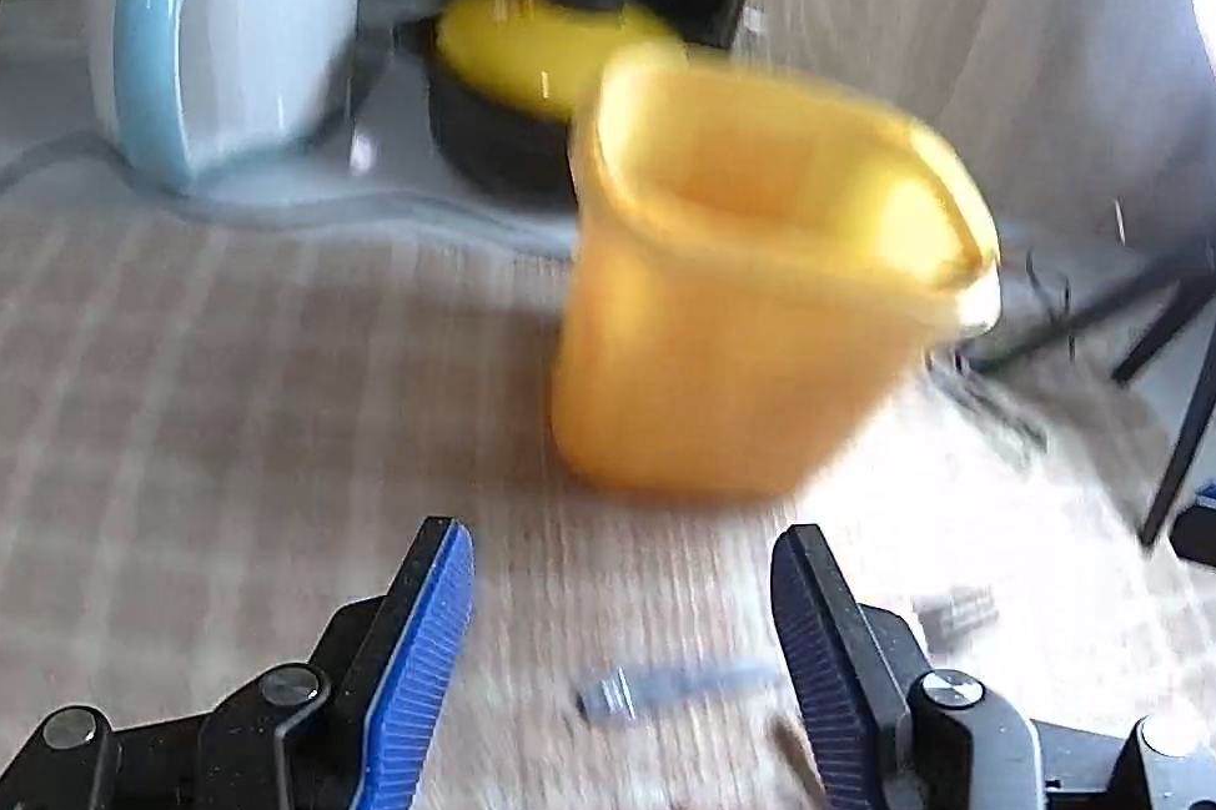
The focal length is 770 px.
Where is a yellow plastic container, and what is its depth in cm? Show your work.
Position in the image: (757, 196)
Edges: (763, 497), (796, 75)
Size in the image = sqrt((796 - 763)**2 + (497 - 75)**2) = 423 px
Actual size ~ 16.8 cm
Distance from the camera = focal length * actual size / size in the image = 770 * 16.8 / 423 = 30.6 cm
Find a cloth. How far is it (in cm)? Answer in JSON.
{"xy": [15, 466], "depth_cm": 23.5}
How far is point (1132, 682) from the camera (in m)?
0.288
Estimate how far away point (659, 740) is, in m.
0.239
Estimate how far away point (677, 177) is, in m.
0.302
